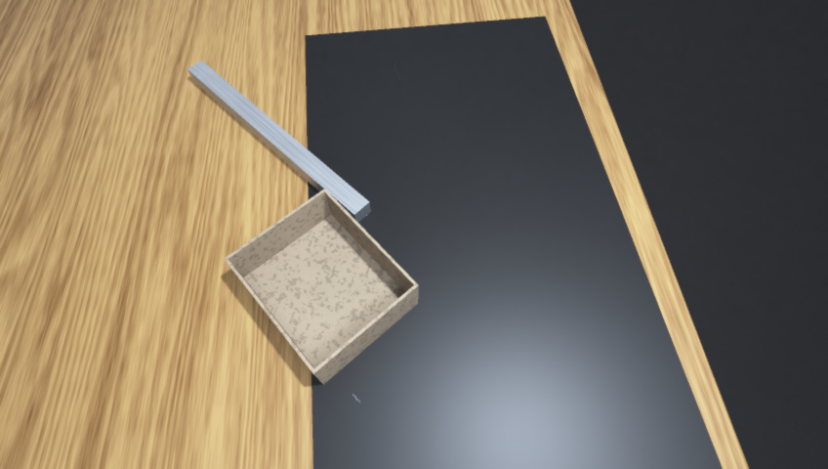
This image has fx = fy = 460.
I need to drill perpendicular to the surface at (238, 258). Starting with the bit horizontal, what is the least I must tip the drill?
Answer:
Roughly 1 degree
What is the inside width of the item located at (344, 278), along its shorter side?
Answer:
Roughly 7.1 cm
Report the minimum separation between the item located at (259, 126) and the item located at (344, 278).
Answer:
Roughly 0.5 cm
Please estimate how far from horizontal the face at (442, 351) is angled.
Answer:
Roughly 0 degrees
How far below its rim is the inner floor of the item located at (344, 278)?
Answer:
Roughly 2.9 cm
